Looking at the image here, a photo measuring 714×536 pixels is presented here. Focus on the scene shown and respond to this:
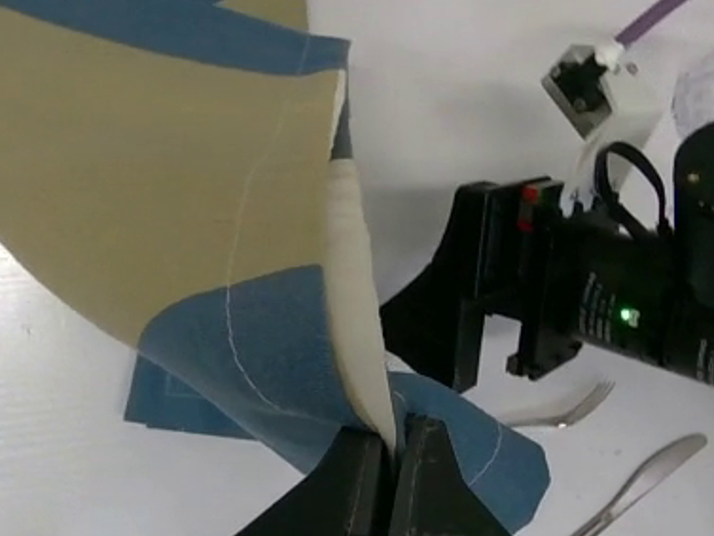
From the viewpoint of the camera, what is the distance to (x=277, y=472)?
45.4cm

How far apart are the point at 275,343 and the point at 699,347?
0.226 meters

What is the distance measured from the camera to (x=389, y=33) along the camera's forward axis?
0.469m

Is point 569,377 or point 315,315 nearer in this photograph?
point 315,315

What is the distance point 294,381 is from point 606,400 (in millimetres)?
459

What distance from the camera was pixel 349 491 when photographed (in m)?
0.099

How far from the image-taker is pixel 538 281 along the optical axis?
0.340 meters

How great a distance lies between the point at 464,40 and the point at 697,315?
261 mm

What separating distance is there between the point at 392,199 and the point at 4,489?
27.5 centimetres

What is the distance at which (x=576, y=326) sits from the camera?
1.126 ft

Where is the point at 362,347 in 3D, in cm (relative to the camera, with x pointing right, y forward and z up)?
(0.1, 13.0, -1.4)

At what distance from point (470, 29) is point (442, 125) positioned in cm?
6.5

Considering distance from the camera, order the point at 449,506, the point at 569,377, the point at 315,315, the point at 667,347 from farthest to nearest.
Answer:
the point at 569,377 → the point at 667,347 → the point at 315,315 → the point at 449,506

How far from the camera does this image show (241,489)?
0.447 m

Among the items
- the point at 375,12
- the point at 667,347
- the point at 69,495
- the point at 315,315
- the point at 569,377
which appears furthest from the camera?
the point at 569,377

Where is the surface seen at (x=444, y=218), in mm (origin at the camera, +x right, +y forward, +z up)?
(57, 485, 31)

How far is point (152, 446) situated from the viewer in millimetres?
429

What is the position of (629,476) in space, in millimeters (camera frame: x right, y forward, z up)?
(213, 553, -163)

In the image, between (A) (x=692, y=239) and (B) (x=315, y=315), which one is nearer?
(B) (x=315, y=315)

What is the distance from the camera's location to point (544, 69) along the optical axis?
0.509 metres

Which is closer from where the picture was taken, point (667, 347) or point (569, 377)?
point (667, 347)

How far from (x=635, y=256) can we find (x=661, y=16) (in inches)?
11.46

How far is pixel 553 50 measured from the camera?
1.677 feet
